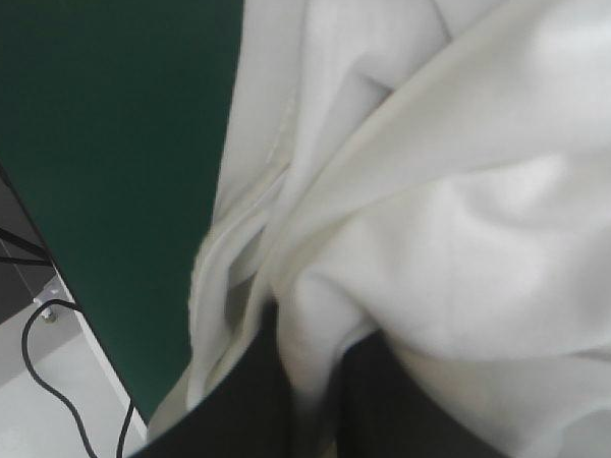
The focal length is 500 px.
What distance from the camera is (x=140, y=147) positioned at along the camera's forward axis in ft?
0.501

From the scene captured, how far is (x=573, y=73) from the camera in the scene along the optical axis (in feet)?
0.253

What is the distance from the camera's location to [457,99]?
3.26 inches

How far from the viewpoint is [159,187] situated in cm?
15.5

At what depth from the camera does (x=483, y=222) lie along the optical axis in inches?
3.40

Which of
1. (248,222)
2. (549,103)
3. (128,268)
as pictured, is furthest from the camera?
(128,268)

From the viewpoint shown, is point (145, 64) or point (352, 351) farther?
point (145, 64)

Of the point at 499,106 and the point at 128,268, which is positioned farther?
the point at 128,268

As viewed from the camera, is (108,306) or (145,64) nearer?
(145,64)

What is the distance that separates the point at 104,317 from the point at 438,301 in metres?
0.147

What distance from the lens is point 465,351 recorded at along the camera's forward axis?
91 millimetres

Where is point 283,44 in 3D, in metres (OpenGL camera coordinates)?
(-0.005, 0.038, -0.103)

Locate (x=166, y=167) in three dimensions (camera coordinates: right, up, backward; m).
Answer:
(-0.041, 0.018, -0.150)

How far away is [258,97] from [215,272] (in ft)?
0.133

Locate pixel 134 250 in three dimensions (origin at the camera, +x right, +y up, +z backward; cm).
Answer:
(-5.8, -0.7, -17.2)

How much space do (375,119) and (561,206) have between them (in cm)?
3.5

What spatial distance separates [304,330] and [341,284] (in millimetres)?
11

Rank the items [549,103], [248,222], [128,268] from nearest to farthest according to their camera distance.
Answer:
1. [549,103]
2. [248,222]
3. [128,268]

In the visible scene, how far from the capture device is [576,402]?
92mm

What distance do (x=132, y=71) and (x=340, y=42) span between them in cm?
7.7

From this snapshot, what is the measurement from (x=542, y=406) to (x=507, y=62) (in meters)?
0.061

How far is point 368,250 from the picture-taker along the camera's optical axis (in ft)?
0.292

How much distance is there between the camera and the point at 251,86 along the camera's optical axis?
0.108 m
